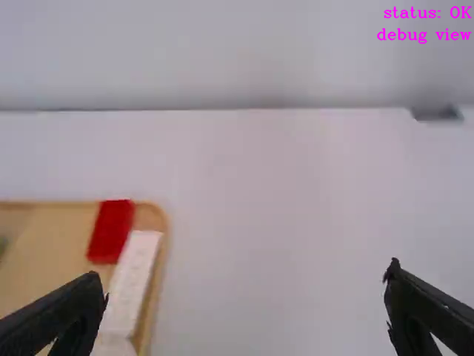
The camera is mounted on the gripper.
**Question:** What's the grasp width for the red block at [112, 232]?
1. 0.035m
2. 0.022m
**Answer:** 1

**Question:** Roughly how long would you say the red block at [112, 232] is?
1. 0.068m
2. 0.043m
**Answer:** 1

